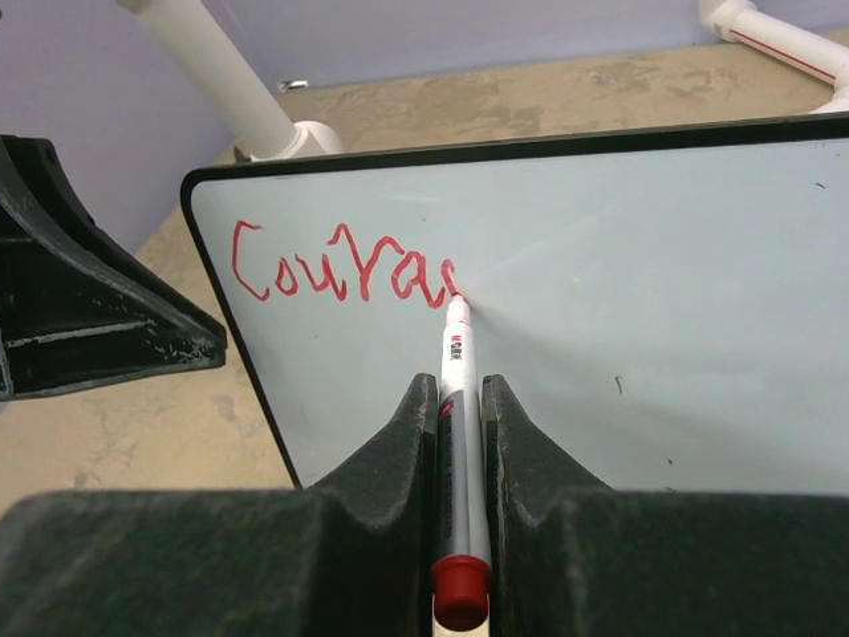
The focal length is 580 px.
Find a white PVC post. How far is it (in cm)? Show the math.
Position in the image: (260, 132)
Endpoints: (195, 81), (234, 47)
Size in pixels = √((234 − 195)² + (81 − 47)²) = 52 px
Actual size ≈ 2.2 cm
Distance from the camera = focal length × actual size ÷ size in pixels = 580 × 2.2 ÷ 52 = 24.5 cm
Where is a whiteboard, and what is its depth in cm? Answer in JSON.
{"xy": [744, 299], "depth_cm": 16.6}
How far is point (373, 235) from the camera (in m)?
0.215
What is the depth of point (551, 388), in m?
0.212
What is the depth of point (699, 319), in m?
0.175
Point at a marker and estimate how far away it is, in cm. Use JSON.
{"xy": [459, 573], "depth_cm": 8.2}
